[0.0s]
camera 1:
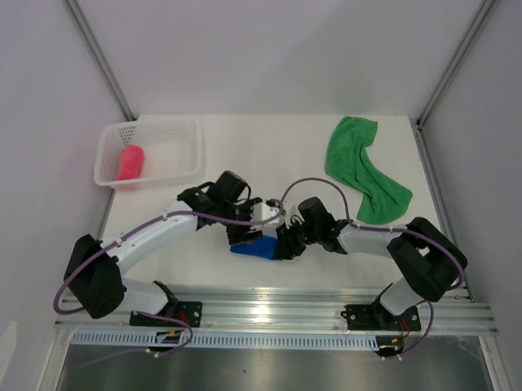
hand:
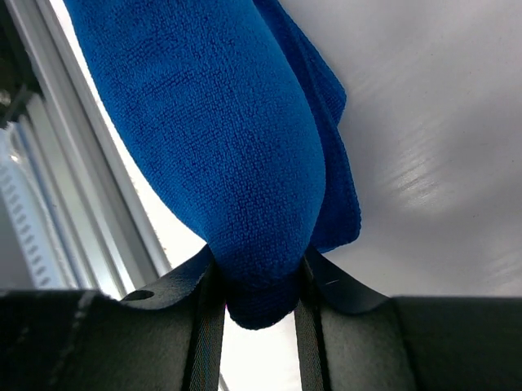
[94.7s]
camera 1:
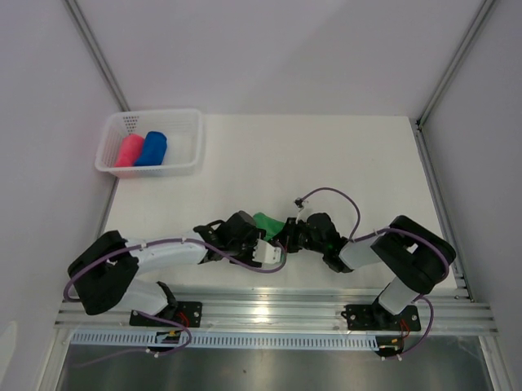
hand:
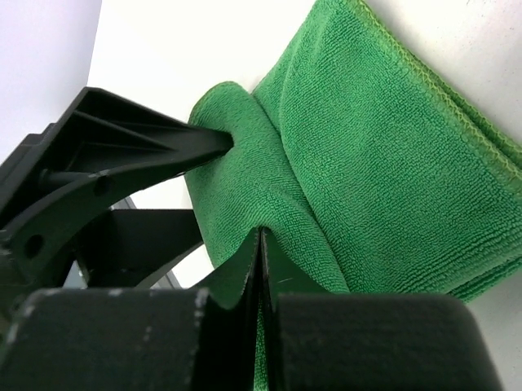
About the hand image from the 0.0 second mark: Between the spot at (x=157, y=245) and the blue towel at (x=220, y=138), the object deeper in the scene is the spot at (x=157, y=245).
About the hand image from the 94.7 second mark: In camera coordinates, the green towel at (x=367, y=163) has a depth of 13 centimetres.
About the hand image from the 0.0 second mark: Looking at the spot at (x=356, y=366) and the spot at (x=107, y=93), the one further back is the spot at (x=107, y=93).
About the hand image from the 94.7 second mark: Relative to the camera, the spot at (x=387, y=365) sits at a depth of 3 centimetres.
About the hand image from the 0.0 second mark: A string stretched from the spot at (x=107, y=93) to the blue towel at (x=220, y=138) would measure 5 centimetres.
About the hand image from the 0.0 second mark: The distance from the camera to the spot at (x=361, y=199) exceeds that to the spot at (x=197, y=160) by 4 centimetres.
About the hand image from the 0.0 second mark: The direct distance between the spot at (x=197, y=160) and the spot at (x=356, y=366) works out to 8 centimetres.
